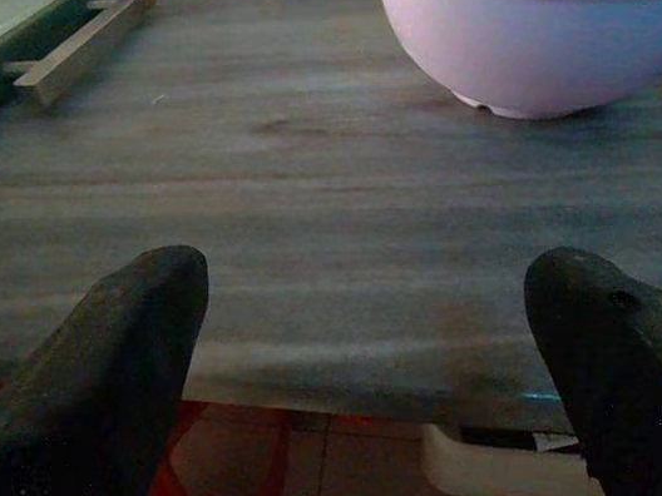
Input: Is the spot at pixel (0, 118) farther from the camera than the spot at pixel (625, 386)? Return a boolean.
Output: True
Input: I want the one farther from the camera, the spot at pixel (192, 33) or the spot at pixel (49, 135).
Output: The spot at pixel (192, 33)
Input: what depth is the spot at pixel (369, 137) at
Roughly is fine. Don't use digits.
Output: Twenty centimetres
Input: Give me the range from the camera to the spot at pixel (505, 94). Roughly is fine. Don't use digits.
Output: Nineteen centimetres
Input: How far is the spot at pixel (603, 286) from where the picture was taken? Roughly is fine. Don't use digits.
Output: Eight centimetres
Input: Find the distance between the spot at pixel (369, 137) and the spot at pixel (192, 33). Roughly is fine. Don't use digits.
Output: Fifteen centimetres
